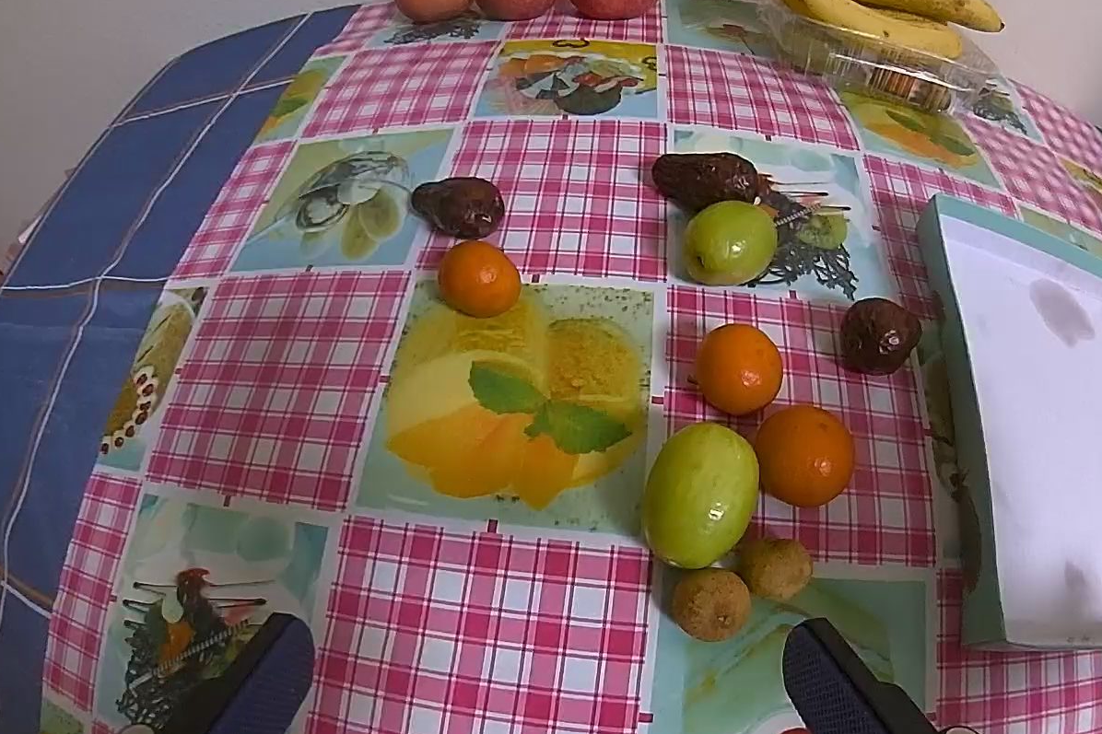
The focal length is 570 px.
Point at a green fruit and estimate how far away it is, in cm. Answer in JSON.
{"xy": [700, 495], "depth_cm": 17.6}
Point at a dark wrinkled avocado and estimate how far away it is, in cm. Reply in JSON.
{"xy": [696, 180], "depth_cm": 24.6}
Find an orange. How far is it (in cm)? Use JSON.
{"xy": [803, 446], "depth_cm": 18.4}
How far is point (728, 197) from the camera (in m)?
0.241
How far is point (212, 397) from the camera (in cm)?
24.7
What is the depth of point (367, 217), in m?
0.283
